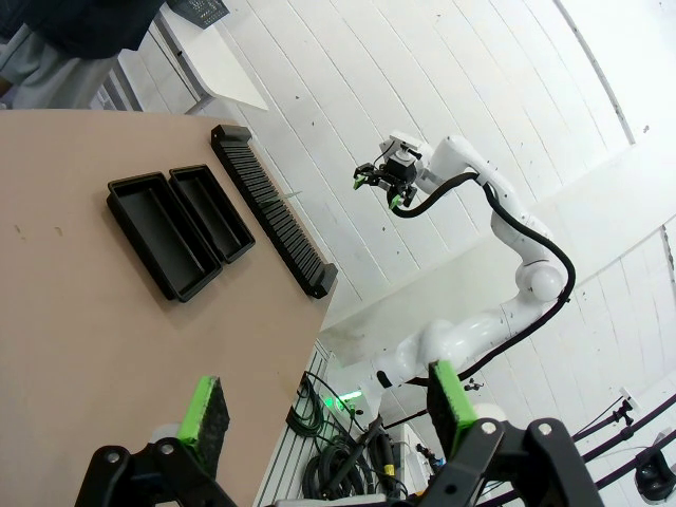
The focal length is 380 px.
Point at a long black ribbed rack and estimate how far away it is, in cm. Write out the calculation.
Position in the image: (315, 275)
Edge pixels: (221, 126), (327, 292)
Size in the image = √((327 - 221)² + (292 - 126)²) = 197 px
Actual size ≈ 46.9 cm
Distance = focal length · actual size / size in the image = 380 · 46.9 / 197 = 90.5 cm
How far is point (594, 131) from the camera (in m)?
1.66
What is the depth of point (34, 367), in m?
0.26
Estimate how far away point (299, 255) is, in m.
0.92
